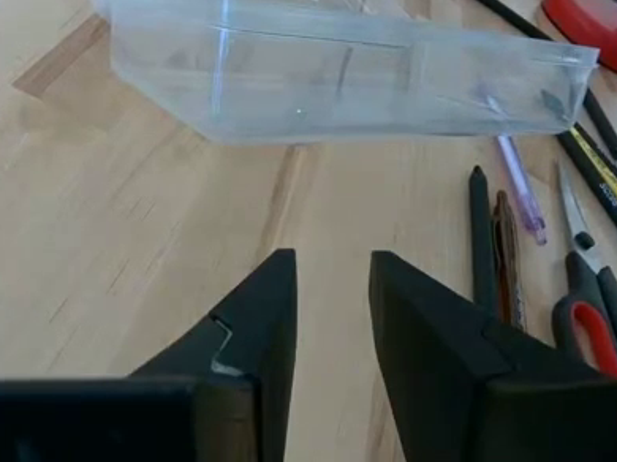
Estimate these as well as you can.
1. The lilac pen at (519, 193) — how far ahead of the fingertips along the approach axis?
approximately 16.7 centimeters
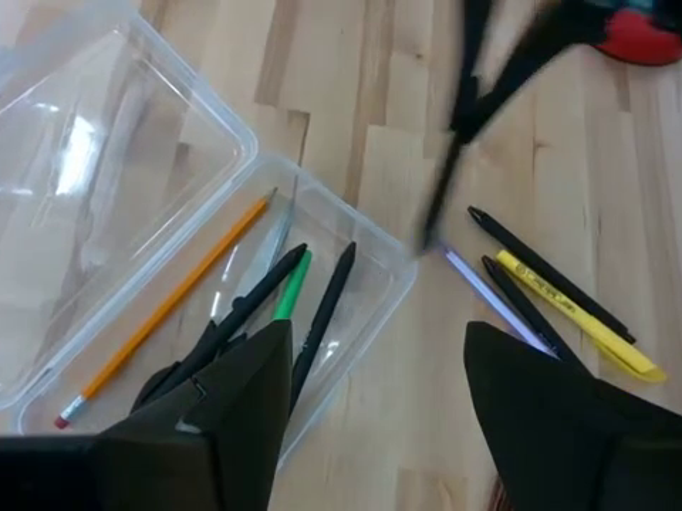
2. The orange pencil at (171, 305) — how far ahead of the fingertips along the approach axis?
approximately 16.7 centimeters
